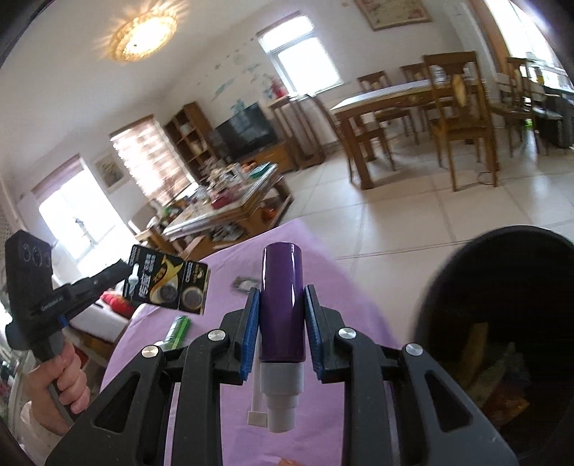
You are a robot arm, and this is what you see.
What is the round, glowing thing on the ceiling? A ceiling light
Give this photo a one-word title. Gripping
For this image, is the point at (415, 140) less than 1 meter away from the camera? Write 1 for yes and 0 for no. 0
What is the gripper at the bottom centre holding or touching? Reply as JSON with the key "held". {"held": "purple bottle"}
